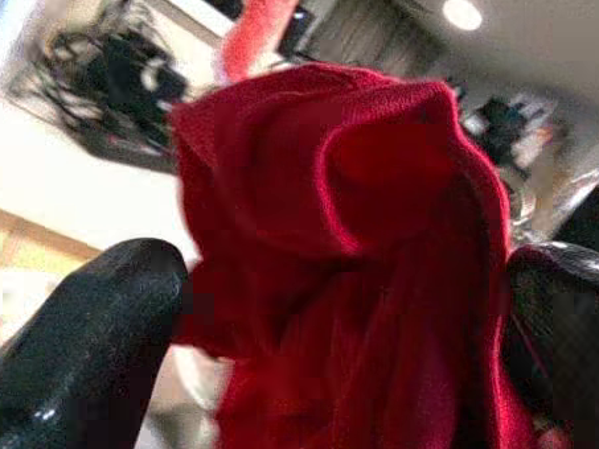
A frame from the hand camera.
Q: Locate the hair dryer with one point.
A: Hair dryer not found.
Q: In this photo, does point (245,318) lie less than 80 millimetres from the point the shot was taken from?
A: No.
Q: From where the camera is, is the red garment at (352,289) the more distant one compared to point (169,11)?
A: No.
